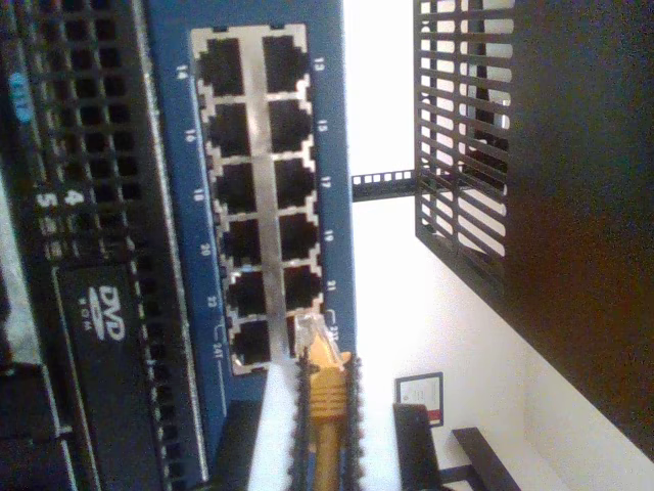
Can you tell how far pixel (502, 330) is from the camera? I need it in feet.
15.2

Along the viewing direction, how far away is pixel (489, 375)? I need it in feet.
15.5

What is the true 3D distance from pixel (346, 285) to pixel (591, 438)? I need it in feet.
13.9

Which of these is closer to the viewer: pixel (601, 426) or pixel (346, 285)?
pixel (346, 285)

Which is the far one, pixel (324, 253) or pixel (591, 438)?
pixel (591, 438)

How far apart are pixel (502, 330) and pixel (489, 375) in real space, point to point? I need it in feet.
1.2

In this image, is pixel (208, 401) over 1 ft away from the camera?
no

